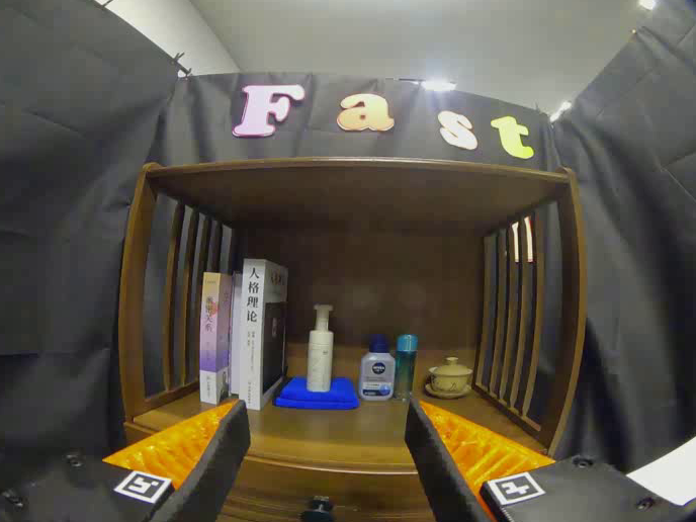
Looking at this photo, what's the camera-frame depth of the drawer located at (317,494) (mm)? 284
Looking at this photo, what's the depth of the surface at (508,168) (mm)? 359
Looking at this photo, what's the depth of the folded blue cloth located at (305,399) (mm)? 483
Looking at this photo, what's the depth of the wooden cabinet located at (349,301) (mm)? 668
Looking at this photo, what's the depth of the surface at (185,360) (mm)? 477
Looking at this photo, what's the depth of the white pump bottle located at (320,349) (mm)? 554
